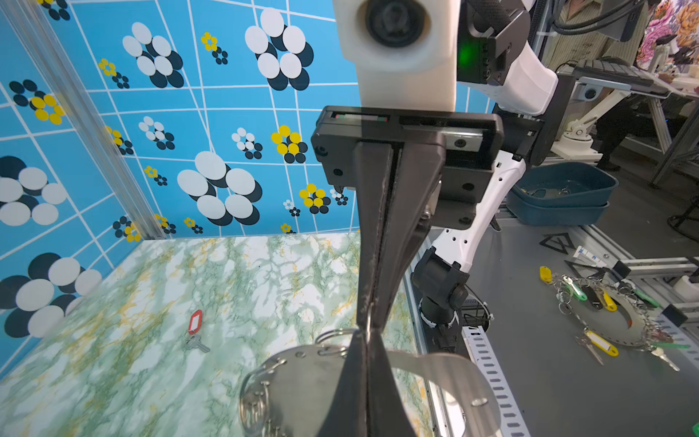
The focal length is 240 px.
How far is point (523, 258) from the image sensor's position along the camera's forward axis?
2.020 ft

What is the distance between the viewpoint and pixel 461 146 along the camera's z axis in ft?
0.418

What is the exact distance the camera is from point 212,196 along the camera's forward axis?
686 millimetres

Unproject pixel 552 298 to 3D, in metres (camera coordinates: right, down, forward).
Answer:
(0.401, 0.192, 0.521)

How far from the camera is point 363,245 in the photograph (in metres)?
0.104

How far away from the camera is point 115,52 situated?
19.72 inches

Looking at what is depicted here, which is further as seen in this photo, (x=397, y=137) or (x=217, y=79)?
(x=217, y=79)

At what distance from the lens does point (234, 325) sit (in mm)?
481

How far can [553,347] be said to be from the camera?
440 mm

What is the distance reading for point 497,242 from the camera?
661 mm

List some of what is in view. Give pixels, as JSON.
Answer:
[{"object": "grey plate", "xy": [302, 386]}]

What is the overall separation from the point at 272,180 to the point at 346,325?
40.6 centimetres

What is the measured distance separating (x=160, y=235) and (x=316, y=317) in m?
0.580

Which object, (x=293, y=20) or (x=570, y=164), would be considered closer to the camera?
(x=293, y=20)

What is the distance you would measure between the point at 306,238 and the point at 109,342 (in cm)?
41.7

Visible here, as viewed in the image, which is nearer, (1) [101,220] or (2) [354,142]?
(2) [354,142]

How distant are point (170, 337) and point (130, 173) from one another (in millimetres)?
429

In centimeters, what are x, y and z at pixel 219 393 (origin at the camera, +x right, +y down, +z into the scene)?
(-23.3, 28.5, 39.0)
